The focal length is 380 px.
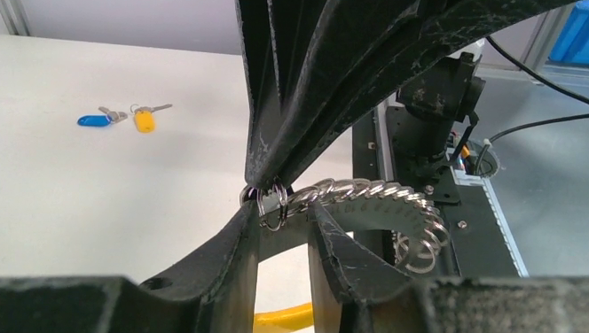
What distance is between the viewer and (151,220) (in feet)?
1.320

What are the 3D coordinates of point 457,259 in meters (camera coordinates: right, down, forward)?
(0.160, 0.092, 0.379)

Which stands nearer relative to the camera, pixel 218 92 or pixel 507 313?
pixel 507 313

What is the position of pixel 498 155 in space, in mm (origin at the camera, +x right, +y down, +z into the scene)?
(278, -15, 526)

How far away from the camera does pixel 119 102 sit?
0.577 metres

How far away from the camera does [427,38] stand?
4.01 inches

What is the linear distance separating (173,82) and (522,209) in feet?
1.761

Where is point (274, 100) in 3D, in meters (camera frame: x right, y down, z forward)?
(-0.007, -0.023, 0.135)

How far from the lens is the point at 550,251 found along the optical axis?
399 millimetres

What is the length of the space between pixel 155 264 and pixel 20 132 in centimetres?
31.1

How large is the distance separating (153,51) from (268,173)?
26.41 inches

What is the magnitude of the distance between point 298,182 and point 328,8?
1.222ft

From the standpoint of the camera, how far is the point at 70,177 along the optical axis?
446mm

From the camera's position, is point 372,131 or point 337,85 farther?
point 372,131

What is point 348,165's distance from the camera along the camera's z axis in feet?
1.620

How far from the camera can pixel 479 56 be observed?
0.400 meters

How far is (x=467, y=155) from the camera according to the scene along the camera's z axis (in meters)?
0.519

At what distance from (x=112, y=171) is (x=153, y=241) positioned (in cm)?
12.9

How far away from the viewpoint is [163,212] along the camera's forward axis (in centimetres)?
41.2

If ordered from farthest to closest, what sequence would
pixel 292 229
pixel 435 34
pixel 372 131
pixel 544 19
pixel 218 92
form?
pixel 544 19, pixel 218 92, pixel 372 131, pixel 292 229, pixel 435 34

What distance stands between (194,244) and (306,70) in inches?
12.27

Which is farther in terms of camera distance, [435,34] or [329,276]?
[435,34]

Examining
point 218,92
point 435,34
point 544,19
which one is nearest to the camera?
point 435,34
